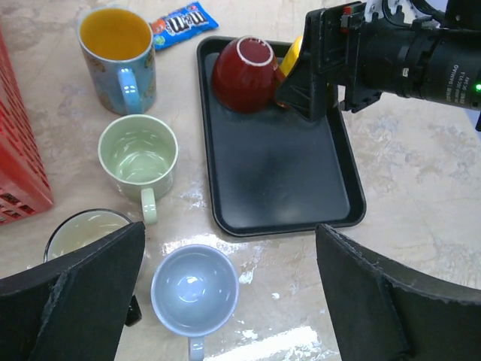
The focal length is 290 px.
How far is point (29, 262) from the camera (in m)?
0.340
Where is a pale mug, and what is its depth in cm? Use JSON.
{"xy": [194, 289], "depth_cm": 35.2}
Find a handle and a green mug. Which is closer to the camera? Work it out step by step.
Handle: pixel (128, 82), depth ≈ 33.7 cm
Green mug: pixel (137, 146), depth ≈ 38.9 cm
Depths: 33.7 < 38.9
Closer to the camera: handle
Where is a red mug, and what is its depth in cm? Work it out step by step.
Location: (246, 74)
Edges: (235, 110), (257, 37)
Span in the image = sqrt((257 - 235)^2 + (110 - 37)^2) = 76 px
Actual span ≈ 11.2 cm
Distance = focal length * actual span / span in the image = 290 * 11.2 / 76 = 42.7 cm
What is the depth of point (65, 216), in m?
0.366
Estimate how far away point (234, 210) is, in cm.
42.2
